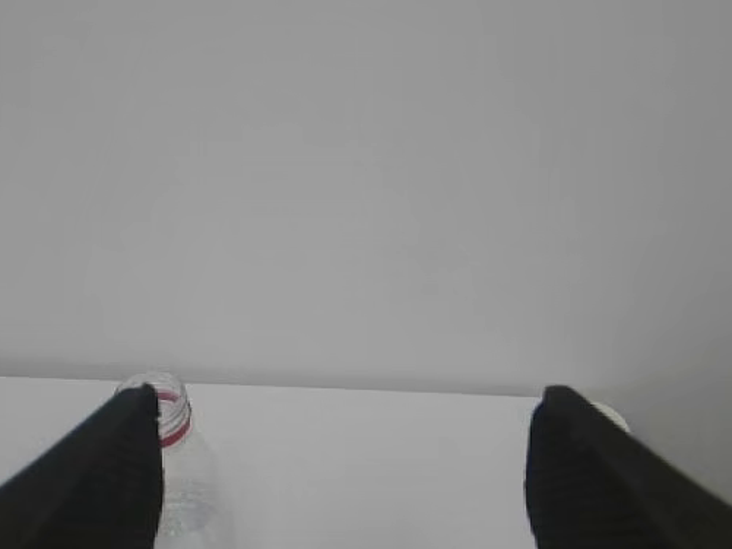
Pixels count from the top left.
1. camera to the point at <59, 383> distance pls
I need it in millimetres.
607 millimetres
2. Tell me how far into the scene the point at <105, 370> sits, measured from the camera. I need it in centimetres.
62.9 centimetres
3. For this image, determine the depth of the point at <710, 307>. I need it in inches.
23.4 inches
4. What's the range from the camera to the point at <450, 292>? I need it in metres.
0.585 metres
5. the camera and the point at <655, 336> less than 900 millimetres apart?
yes
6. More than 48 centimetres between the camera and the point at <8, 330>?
yes
